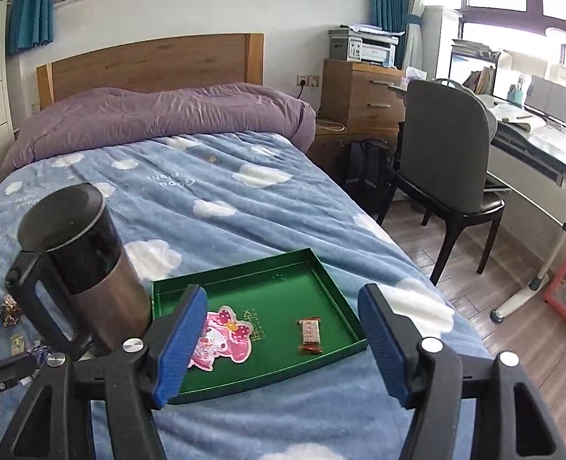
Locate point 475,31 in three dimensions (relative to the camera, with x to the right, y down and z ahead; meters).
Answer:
(1.381, -1.383, 1.302)

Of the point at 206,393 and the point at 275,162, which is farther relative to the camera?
the point at 275,162

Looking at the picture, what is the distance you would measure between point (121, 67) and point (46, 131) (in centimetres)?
65.1

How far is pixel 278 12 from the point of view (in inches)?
57.63

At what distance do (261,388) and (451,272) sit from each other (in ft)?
4.046

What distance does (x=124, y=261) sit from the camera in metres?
0.331

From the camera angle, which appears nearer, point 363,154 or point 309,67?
point 363,154

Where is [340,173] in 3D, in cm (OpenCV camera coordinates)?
(34.9, -33.7, 167.0)

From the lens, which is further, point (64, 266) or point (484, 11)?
point (484, 11)

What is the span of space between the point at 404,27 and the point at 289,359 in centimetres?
219.5

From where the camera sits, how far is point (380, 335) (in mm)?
89

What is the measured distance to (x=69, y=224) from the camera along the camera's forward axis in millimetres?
245

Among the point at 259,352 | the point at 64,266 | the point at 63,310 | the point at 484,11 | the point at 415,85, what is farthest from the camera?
the point at 484,11

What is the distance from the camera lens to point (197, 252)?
0.548m

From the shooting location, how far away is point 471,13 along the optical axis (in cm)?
122.7

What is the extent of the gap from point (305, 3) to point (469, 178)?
1.572m

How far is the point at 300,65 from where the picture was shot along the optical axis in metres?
1.733

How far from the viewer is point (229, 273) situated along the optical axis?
0.495 metres

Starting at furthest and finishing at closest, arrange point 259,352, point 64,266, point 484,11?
point 484,11
point 259,352
point 64,266

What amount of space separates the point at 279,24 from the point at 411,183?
1.358m

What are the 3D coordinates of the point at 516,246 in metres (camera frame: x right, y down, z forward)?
(1.431, 0.129, 1.311)

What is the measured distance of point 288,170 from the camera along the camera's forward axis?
894 mm

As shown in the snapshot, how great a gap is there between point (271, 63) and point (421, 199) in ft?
4.387
